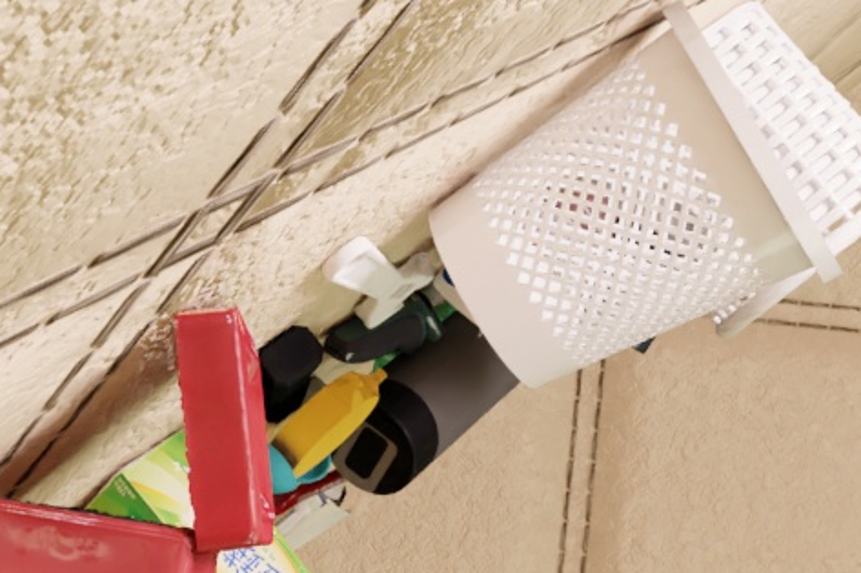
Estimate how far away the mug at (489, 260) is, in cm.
119.5
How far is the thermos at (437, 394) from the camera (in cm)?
134.3
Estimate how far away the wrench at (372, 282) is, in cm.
109.7
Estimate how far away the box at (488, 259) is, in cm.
140.2
